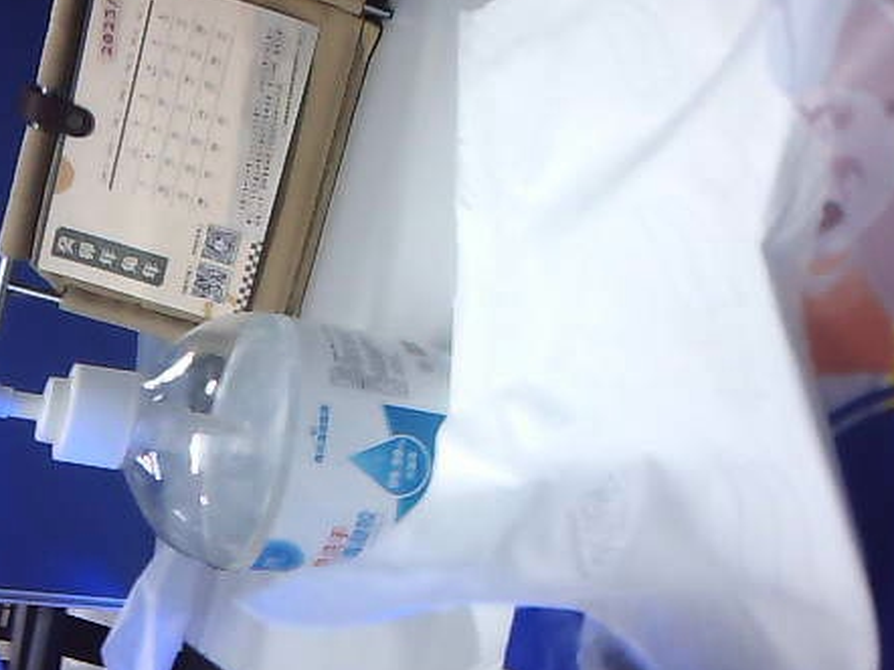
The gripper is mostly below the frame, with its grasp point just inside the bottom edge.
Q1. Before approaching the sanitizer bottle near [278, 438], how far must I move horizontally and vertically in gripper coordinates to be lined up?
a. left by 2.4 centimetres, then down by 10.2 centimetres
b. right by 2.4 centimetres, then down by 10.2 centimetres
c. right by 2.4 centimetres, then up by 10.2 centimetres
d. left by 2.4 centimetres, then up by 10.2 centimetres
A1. a

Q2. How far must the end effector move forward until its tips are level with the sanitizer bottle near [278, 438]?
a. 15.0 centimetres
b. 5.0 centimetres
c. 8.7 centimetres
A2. a

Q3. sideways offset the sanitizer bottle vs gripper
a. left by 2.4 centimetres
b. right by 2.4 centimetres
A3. a

